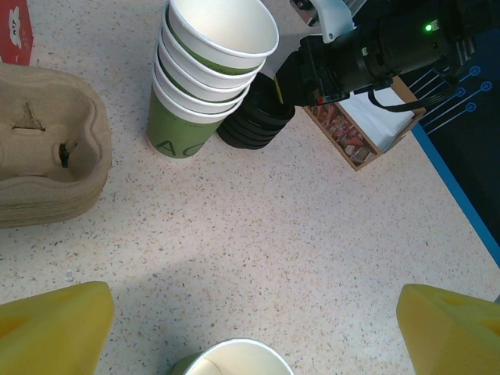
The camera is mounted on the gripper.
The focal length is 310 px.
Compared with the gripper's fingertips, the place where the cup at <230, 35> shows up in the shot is higher.
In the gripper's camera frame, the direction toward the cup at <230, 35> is up.
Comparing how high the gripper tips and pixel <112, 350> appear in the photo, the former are higher.
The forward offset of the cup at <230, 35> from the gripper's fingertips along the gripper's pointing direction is 8.9 inches.
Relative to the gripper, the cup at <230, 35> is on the left.
